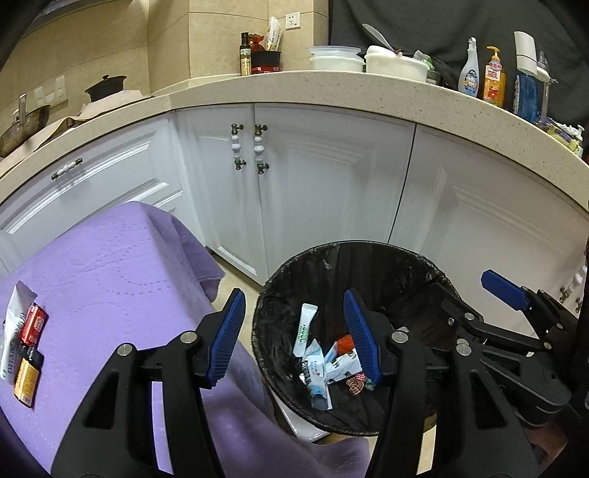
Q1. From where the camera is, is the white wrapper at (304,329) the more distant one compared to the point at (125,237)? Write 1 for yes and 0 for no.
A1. 1

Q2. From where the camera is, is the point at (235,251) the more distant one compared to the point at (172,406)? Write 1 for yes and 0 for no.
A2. 1

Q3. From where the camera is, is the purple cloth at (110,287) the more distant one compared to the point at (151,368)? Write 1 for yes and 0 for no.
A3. 1

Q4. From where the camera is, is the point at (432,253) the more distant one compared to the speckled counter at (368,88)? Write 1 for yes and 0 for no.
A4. 1

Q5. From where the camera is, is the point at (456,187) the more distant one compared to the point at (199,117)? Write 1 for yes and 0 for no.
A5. 0

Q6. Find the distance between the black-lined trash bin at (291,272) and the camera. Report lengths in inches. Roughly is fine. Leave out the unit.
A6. 12

